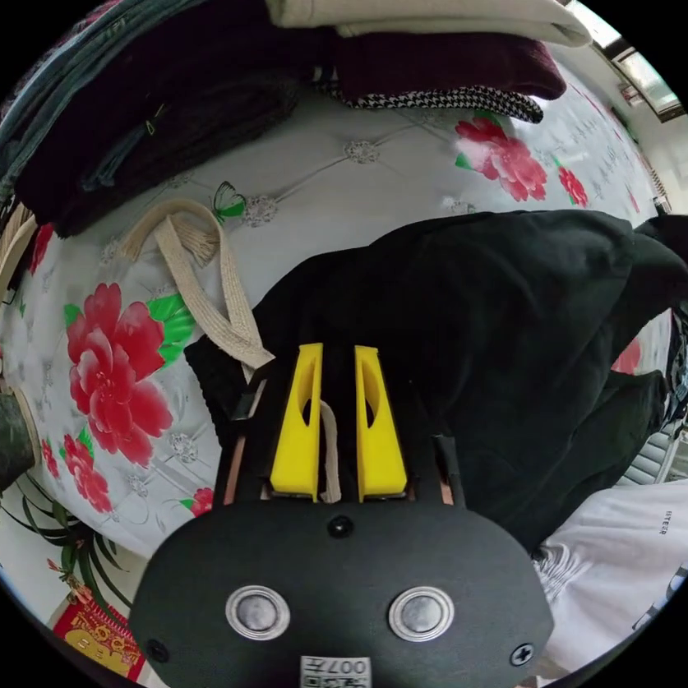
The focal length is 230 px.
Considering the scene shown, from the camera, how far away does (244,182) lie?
0.176m

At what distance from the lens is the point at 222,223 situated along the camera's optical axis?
177mm

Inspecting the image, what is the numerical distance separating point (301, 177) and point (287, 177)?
0.013 metres

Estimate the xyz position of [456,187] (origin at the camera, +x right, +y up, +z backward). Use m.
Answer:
(0.116, 0.163, -0.190)

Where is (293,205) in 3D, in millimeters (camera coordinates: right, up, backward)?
(-44, 123, -181)

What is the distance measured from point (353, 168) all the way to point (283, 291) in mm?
136

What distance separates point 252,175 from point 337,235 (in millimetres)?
107

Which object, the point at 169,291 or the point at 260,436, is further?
the point at 169,291

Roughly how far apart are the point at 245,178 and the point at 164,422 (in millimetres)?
248

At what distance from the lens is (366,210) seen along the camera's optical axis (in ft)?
0.609

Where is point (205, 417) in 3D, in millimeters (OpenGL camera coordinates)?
(-125, -67, -181)

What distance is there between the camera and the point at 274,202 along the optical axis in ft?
0.589

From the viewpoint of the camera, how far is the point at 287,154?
0.584 ft

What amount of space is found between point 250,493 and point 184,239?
0.724 feet

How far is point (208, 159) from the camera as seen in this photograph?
169mm

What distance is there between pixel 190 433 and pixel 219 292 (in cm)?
13.5

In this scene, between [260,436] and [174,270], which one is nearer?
[260,436]

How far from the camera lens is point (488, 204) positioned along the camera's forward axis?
0.193m

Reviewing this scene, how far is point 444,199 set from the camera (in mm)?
190

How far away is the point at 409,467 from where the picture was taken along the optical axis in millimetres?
65
